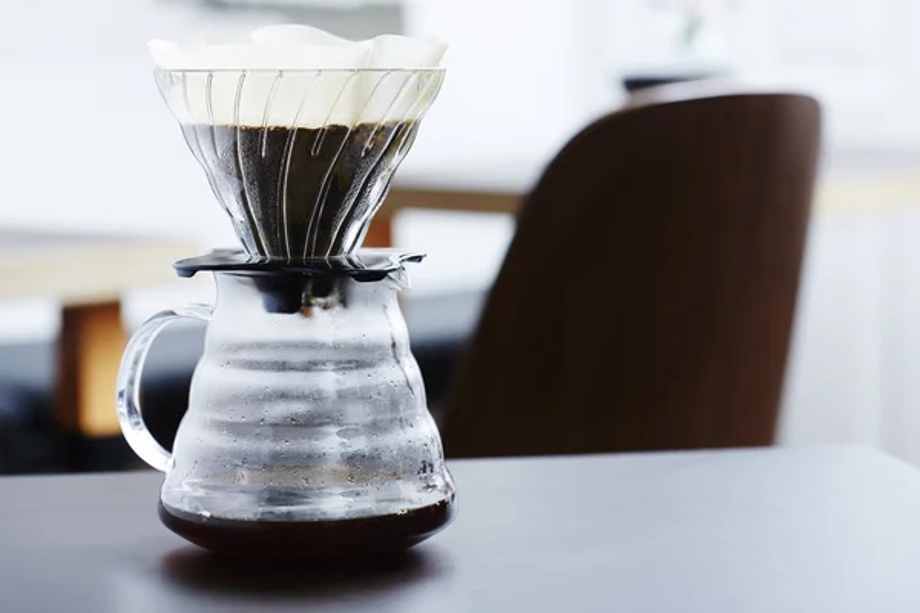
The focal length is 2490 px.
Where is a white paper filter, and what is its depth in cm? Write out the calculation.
Location: (299, 78)
Edges: (161, 75), (437, 75)
Size in pixels = 437 − 161 = 276 px
Real size ≈ 11.5 cm
Distance from the camera = focal length × real size ÷ size in pixels = 2490 × 11.5 ÷ 276 = 103.8 cm
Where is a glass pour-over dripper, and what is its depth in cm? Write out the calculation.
Location: (299, 149)
Edges: (192, 152), (410, 146)
Size in pixels = √((410 − 192)² + (152 − 146)²) = 218 px
Real size ≈ 9.2 cm
Distance from the camera = focal length × real size ÷ size in pixels = 2490 × 9.2 ÷ 218 = 105.1 cm
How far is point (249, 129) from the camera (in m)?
1.040
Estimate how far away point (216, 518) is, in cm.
102.5
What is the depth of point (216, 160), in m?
1.056
